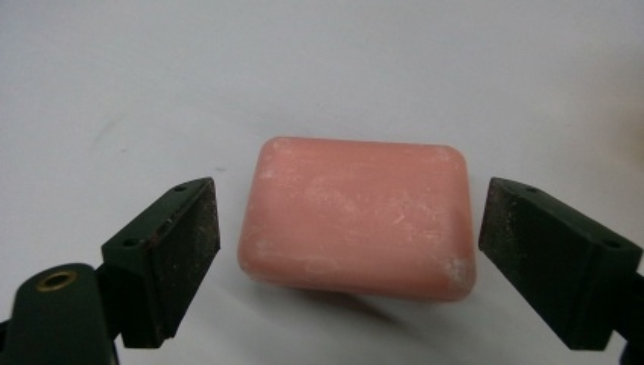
please estimate depth for pixel (x=336, y=189)
(Unit: centimetres) A rough figure will do. Answer in JSON. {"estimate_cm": 11}
please estimate depth for the soap bar at pixel (x=357, y=218)
(Unit: centimetres) A rough figure will do. Answer in JSON. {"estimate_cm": 11}
please estimate depth for pixel (x=73, y=196)
(Unit: centimetres) A rough figure will do. Answer in JSON. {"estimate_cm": 15}
